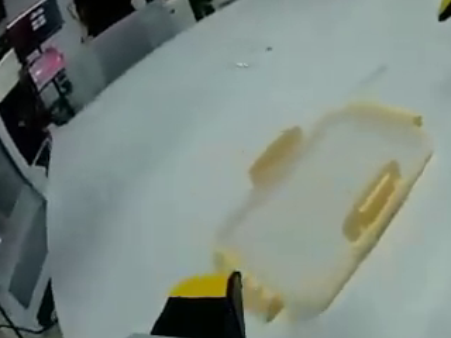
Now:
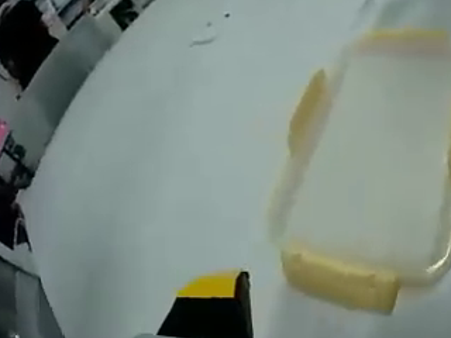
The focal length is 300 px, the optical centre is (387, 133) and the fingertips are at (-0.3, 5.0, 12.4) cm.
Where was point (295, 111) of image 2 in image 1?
[260, 157]
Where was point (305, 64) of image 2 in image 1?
[302, 114]
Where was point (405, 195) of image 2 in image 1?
[317, 243]
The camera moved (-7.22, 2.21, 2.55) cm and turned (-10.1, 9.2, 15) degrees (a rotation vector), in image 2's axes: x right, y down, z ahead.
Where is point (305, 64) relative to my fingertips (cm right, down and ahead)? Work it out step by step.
Match in image 1: (302, 114)
Lens distortion: small
With the camera's turn undone = (302, 114) rotated by (10.1, -9.2, -15) degrees = (235, 89)
Disparity in x = 235 - 305 = -70 px
Pixels from centre = 235 - 387 = -152 px
Depth = (focal length * move right - pixels from centre * move ahead) / disparity = (300 * (-7.22) - (-152) * 2.55) / (-70) = (-2166 - (-387.6)) / (-70) = -1778.4 / (-70) = 25.4 cm
Right of the camera ~ -7.3 cm
Down from the camera ~ -6.1 cm
Offset = (right, down, depth) - fingertips = (-7.3, -6.1, 25.4) - (-0.3, 5.0, 12.4) = (-7.0, -11.1, 13.0) cm
If I closed now, would that point be between the fingertips? no
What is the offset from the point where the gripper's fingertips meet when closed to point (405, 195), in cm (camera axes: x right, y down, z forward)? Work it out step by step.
Match in image 1: (317, 243)
Lens distortion: small
With the camera's turn undone = (317, 243) rotated by (10.1, -9.2, -15) degrees = (294, 210)
Disparity in x = 294 - 405 = -111 px
Pixels from centre = 294 - 387 = -93 px
Depth = (focal length * move right - pixels from centre * move ahead) / disparity = (300 * (-7.22) - (-93) * 2.55) / (-111) = (-2166 - (-237.15)) / (-111) = -1928.85 / (-111) = 17.4 cm
Right of the camera = (x - centre x) * depth / focal length = (405 - 387) * 17.4 / 300 = 1.0 cm
Down from the camera = (y - centre y) * depth / focal length = (195 - 133) * 17.4 / 300 = 3.6 cm
Offset = (right, down, depth) - fingertips = (1.0, 3.6, 17.4) - (-0.3, 5.0, 12.4) = (1.3, -1.4, 5.0) cm
If I closed now, would that point be between the fingertips? no
